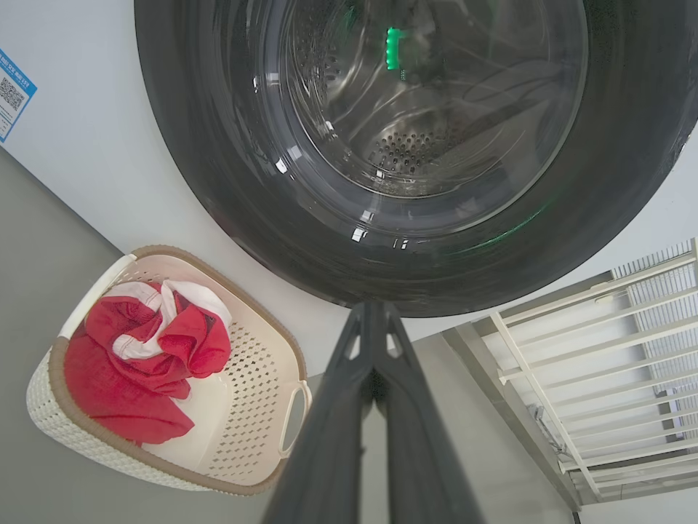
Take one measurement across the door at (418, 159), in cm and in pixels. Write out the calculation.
Physical size ≈ 52.0 cm
Opposite edges: (174, 159), (678, 159)
Apparent size = 678 - 174 = 504 px
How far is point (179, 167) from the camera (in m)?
0.42
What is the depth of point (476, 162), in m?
0.41
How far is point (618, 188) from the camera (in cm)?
33.3
